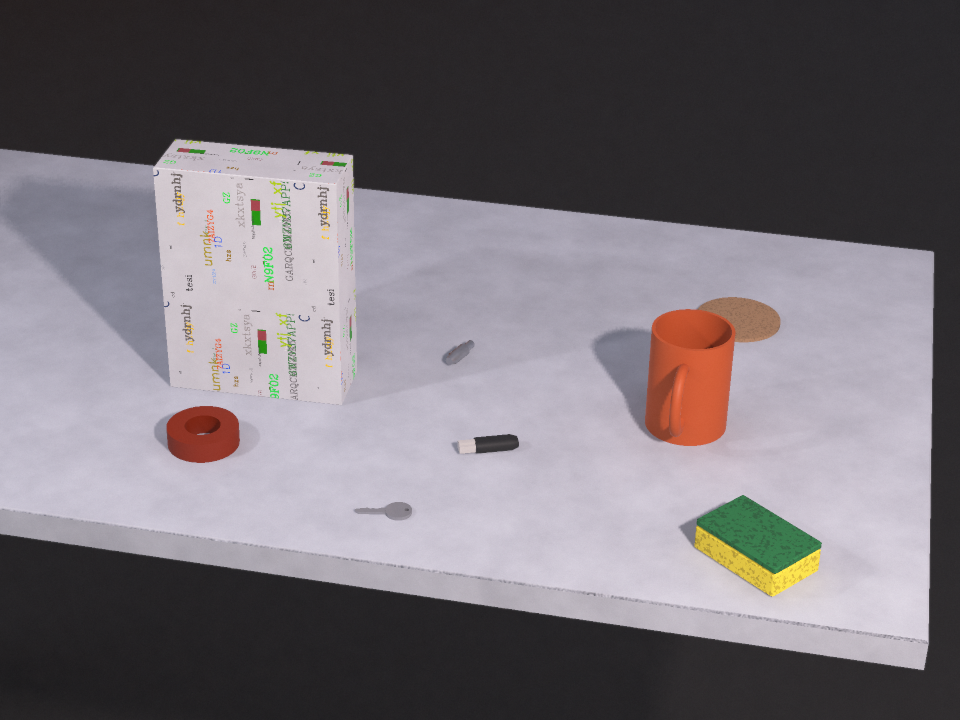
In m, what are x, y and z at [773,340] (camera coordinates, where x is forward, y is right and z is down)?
(1.860, 0.291, -0.019)

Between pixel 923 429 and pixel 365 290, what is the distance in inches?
22.92

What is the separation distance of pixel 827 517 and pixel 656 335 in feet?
0.719

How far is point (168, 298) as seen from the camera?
1716mm

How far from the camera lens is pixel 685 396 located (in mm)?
1668

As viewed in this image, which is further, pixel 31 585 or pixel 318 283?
pixel 31 585

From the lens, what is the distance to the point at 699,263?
6.552ft

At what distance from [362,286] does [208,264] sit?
0.918 ft

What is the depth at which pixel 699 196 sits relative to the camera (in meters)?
3.969

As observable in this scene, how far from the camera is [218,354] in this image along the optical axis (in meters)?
1.738

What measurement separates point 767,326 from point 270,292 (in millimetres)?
511

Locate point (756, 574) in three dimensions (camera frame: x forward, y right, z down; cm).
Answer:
(151.1, 22.3, 17.3)

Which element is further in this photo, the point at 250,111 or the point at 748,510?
the point at 250,111

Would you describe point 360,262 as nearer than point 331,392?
No

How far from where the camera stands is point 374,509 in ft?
5.242

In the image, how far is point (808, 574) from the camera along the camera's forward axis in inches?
60.16

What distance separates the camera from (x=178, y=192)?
165.8 cm
